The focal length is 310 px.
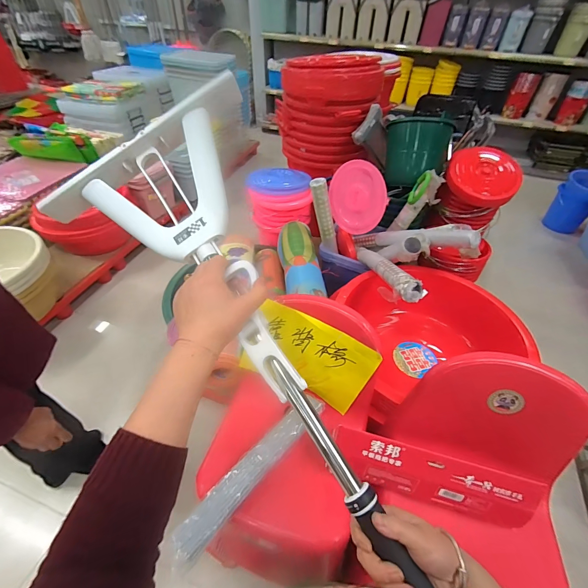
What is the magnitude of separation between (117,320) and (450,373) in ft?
6.599

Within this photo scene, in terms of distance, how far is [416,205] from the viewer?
1472 millimetres

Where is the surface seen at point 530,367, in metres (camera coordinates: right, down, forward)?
(0.420, 0.130, 0.549)

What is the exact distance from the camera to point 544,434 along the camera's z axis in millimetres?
575

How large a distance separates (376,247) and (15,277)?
165.9cm

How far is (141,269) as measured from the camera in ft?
6.980

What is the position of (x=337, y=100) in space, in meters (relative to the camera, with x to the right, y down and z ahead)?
(0.214, -0.950, 1.522)

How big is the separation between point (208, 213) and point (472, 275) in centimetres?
141.9

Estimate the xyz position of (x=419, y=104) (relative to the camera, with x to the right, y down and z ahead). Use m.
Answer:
(0.919, -1.385, 2.261)

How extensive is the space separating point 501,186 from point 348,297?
0.946 m

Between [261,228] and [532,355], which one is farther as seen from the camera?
[261,228]

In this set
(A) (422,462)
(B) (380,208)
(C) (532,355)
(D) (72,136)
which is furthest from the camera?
(D) (72,136)

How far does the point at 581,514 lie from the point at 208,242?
5.571ft

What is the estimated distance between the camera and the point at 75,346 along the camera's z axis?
1.812 meters

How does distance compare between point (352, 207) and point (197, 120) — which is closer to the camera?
point (197, 120)

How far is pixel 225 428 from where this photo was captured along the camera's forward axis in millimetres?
731

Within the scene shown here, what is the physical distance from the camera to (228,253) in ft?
4.871

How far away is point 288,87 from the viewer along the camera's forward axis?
5.305 feet

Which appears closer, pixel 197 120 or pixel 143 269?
pixel 197 120

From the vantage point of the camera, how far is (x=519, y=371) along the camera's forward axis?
1.812ft

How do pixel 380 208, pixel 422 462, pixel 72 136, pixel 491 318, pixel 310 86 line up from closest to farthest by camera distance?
pixel 422 462
pixel 491 318
pixel 380 208
pixel 310 86
pixel 72 136

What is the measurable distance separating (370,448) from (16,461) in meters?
1.272

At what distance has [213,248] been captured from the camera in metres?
0.444
